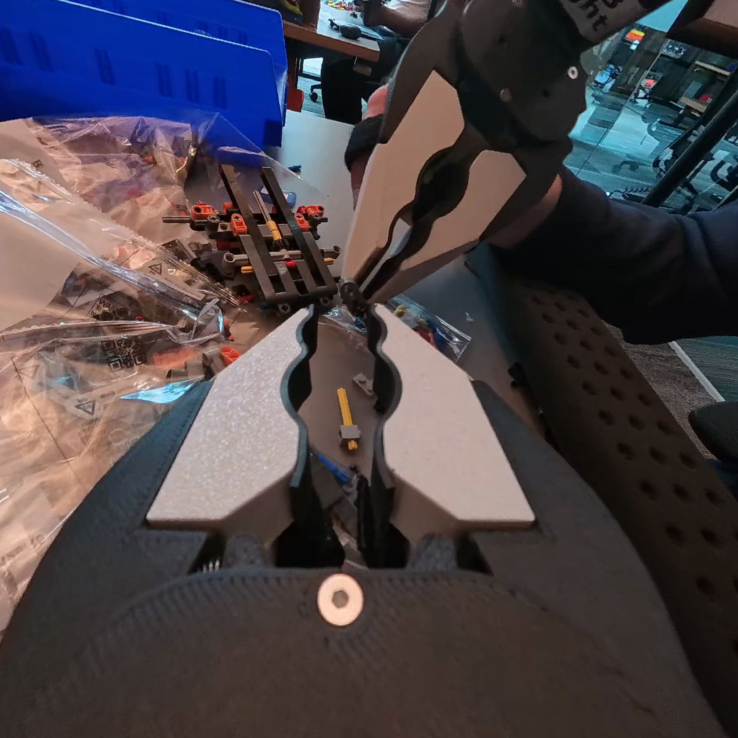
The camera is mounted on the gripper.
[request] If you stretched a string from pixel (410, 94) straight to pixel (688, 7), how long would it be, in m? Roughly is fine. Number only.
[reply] 0.60
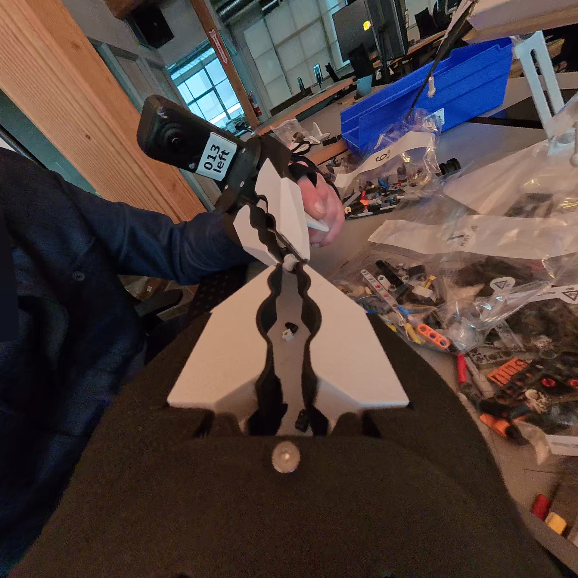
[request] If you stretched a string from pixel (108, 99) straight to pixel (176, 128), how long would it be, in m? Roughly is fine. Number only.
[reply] 0.64
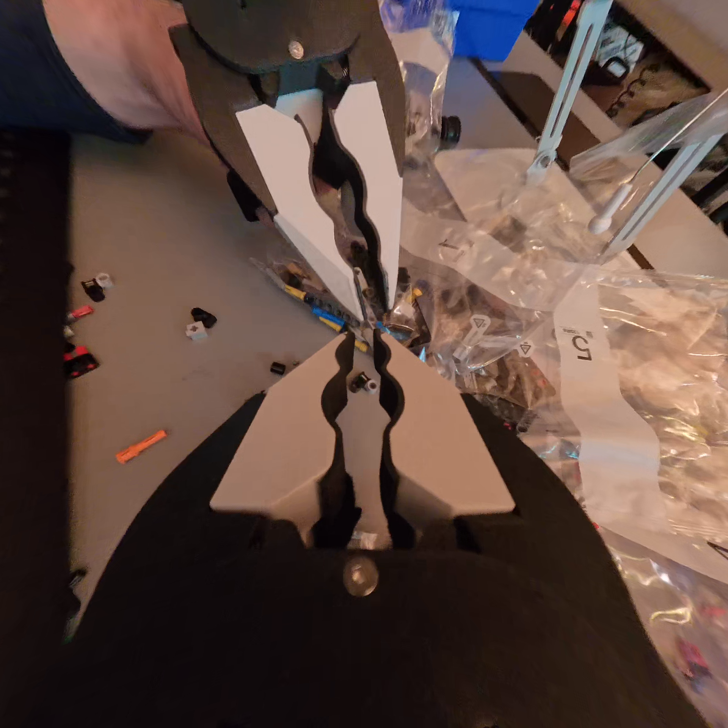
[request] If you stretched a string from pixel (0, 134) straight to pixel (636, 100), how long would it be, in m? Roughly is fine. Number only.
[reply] 2.97
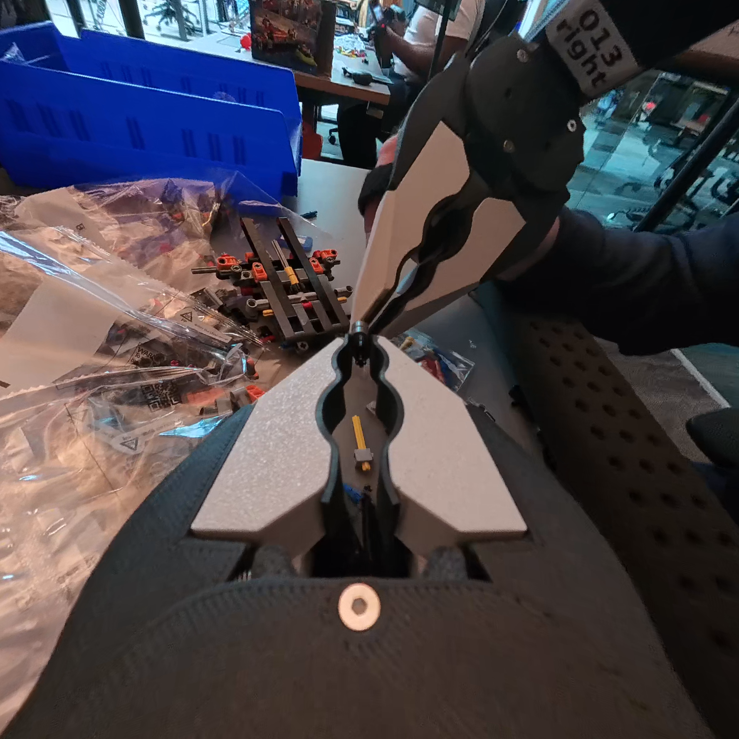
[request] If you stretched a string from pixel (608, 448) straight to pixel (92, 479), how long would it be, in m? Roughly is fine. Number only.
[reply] 0.28
